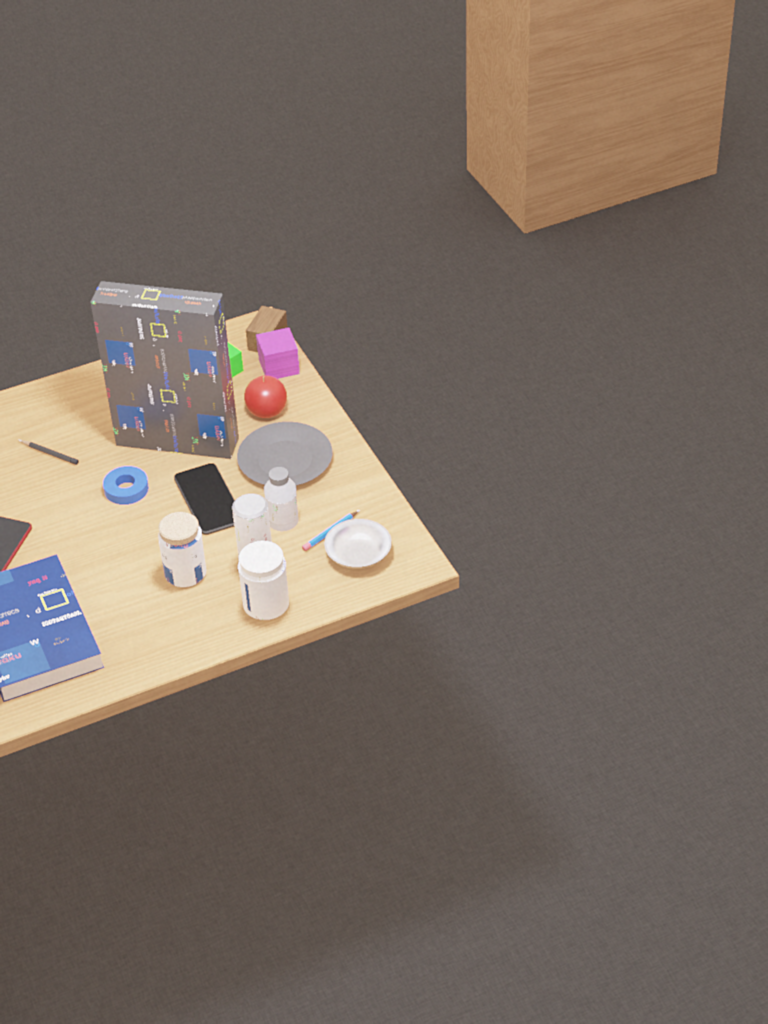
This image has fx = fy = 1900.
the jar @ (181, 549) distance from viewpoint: 2.8m
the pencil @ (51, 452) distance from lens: 3.1m
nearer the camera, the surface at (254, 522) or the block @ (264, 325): the surface at (254, 522)
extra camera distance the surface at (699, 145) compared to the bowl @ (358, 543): 1.8m
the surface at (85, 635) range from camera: 2.8m
